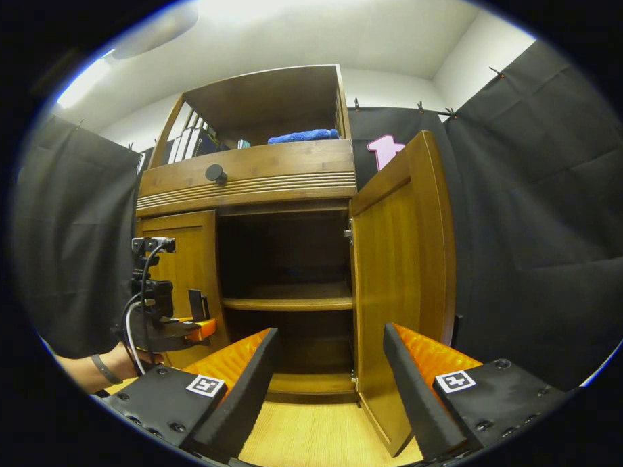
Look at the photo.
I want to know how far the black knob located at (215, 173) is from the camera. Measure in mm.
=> 373 millimetres.
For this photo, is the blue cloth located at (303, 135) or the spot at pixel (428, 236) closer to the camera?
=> The spot at pixel (428, 236).
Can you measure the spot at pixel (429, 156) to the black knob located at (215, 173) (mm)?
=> 371 millimetres.
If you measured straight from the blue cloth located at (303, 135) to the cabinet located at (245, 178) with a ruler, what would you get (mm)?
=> 171 millimetres.
